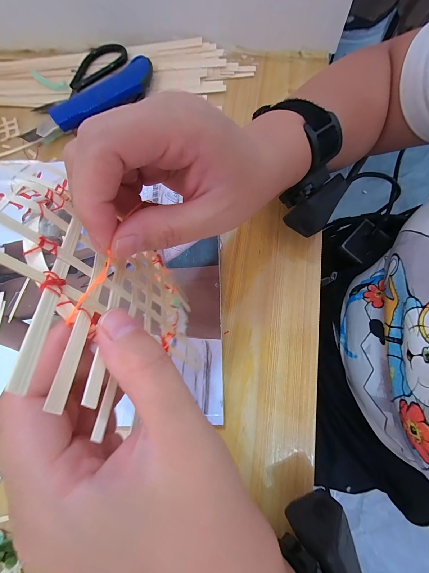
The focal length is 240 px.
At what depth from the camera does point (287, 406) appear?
0.680ft

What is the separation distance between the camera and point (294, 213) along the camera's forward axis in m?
0.22

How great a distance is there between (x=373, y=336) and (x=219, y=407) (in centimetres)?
18.9

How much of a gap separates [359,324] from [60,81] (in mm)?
500

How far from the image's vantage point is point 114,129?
0.09 m

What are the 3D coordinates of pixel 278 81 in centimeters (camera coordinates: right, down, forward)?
(8.4, -26.9, 31.9)

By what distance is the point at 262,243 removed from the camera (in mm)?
255

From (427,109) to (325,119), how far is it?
98 mm

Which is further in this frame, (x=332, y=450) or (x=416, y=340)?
(x=332, y=450)

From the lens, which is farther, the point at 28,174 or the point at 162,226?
the point at 28,174

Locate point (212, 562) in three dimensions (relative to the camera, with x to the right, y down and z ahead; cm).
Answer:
(-0.1, 9.8, 8.6)

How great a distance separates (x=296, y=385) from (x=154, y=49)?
44.8 centimetres

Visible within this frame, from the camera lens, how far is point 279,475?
195mm

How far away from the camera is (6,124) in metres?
0.32

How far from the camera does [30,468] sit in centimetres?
7.4

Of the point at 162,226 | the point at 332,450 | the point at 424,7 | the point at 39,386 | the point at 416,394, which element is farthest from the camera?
the point at 424,7

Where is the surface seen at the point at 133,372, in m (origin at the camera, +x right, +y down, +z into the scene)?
(-0.030, 0.032, 0.090)

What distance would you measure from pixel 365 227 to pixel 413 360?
0.19 m

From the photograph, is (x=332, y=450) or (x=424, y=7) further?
(x=424, y=7)

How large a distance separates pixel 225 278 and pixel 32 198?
0.819ft

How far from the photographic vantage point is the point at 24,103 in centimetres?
33.2

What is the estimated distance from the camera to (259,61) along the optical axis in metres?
0.33

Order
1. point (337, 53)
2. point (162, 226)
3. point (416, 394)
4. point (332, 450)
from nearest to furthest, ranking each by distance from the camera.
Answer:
1. point (162, 226)
2. point (416, 394)
3. point (332, 450)
4. point (337, 53)
